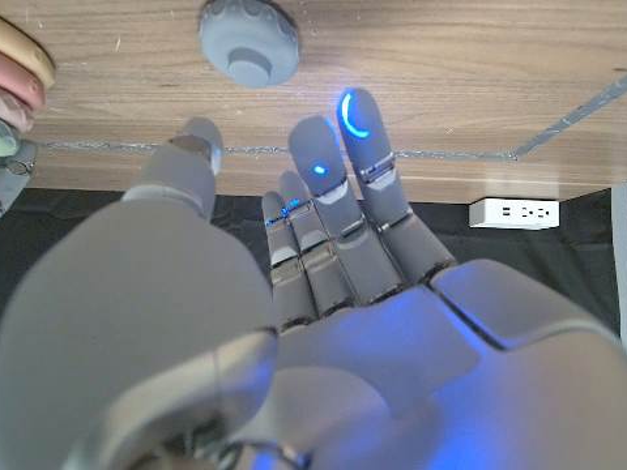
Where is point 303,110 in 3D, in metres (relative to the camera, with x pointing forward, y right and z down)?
(0.275, -0.008, -0.106)

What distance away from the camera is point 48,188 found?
65.4 cm

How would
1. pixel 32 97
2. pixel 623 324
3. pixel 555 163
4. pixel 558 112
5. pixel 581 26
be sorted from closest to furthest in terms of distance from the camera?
pixel 581 26 < pixel 32 97 < pixel 558 112 < pixel 555 163 < pixel 623 324

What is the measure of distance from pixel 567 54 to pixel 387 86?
11.8cm

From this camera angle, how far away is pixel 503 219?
54.1 centimetres

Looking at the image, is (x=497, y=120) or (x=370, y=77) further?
(x=497, y=120)

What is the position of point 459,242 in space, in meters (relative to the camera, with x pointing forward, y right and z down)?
(0.607, 0.315, 0.015)

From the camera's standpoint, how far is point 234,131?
329 millimetres

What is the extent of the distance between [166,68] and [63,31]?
0.058m

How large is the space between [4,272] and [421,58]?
869mm

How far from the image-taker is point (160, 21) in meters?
0.188

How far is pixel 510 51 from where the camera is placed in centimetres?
18.5

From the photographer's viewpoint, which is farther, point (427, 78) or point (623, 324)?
point (623, 324)

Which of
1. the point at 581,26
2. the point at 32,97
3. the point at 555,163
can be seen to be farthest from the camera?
the point at 555,163

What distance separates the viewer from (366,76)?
0.221m

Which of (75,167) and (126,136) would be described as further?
(75,167)

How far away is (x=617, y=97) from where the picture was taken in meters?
0.221

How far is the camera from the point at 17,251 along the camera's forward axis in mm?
659

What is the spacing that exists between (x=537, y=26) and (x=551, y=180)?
1.167 ft

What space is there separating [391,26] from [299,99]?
0.337 ft

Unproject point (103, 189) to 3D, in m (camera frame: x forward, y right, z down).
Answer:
(0.638, -0.429, -0.085)

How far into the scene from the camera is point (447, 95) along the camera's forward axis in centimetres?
23.7

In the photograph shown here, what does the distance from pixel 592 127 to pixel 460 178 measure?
0.179 meters
